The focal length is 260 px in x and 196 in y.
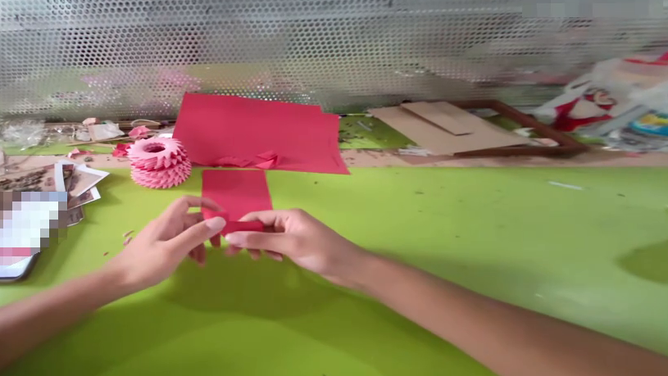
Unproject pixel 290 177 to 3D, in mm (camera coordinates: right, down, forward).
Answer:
(-65, -23, 460)

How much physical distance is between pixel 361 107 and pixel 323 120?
0.600 ft

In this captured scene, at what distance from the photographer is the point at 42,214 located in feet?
0.78

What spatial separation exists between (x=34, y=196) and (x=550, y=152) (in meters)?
1.14

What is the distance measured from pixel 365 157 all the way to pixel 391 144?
91mm

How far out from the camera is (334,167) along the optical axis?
0.52m

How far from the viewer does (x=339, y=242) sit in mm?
271

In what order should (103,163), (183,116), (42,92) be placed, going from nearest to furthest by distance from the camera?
(103,163)
(183,116)
(42,92)

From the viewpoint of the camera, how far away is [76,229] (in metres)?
0.25

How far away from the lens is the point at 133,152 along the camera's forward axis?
304mm

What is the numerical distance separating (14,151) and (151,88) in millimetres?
521

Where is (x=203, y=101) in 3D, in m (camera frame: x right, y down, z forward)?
(-0.247, -0.241, 0.485)

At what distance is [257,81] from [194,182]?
62.5 centimetres

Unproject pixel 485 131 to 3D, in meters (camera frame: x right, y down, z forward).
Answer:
(0.263, -0.149, 0.698)

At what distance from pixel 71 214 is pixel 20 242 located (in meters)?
0.08

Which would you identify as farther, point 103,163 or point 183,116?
point 183,116

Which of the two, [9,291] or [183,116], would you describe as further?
[183,116]

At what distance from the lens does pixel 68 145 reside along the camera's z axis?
1.194 feet

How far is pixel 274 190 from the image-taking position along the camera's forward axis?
0.42 m

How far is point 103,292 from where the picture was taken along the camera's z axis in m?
0.17

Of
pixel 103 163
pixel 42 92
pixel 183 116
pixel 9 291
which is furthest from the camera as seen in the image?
pixel 42 92

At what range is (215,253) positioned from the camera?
0.27 metres
